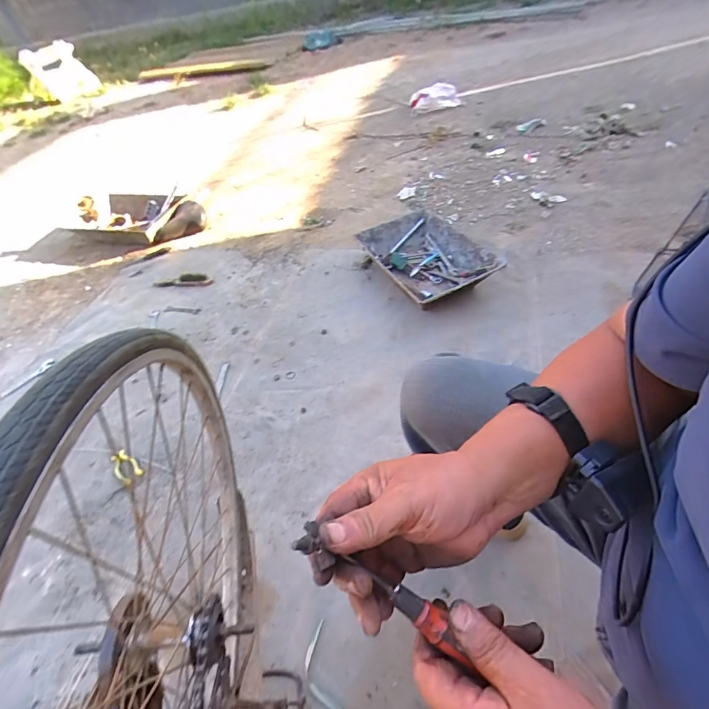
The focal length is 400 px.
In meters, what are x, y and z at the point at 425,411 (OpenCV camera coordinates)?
(0.088, 0.071, 0.495)

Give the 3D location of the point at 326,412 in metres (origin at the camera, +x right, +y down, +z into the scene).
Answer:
(-0.074, 0.152, 1.039)

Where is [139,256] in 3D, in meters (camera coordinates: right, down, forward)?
(-0.954, -0.433, 1.754)

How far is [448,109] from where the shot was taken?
1966mm

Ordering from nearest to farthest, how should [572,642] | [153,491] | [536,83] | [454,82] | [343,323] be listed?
[572,642]
[153,491]
[343,323]
[536,83]
[454,82]

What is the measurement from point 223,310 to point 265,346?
27.5 centimetres

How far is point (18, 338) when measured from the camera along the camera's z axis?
1451 millimetres

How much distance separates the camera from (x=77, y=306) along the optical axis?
60.79 inches

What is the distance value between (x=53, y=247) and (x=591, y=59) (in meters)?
2.826

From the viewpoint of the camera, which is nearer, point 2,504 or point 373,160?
point 2,504

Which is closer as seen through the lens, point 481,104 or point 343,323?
point 343,323

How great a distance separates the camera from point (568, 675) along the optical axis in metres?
0.640

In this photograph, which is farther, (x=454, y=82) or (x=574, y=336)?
(x=454, y=82)

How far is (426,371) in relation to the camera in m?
0.504

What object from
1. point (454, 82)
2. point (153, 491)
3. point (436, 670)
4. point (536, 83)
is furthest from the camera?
point (454, 82)

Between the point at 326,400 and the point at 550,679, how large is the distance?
876 millimetres

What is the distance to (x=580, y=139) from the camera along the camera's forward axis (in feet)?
5.216

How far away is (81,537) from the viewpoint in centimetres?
91.2

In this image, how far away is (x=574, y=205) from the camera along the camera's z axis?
1.403 m

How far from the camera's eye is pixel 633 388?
0.984 ft

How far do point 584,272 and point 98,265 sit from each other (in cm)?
189.5

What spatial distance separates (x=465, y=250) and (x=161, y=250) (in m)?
1.320

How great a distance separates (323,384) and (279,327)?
1.033 feet
